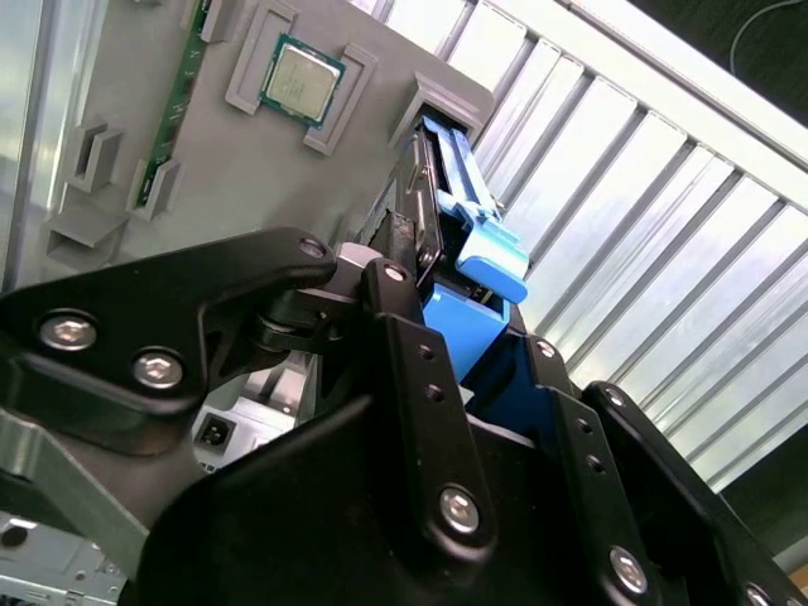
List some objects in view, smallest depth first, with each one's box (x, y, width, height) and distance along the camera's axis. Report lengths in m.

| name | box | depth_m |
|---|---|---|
| CPU processor chip | [260, 34, 85, 94] | 0.268 |
| green RAM stick | [135, 0, 76, 208] | 0.276 |

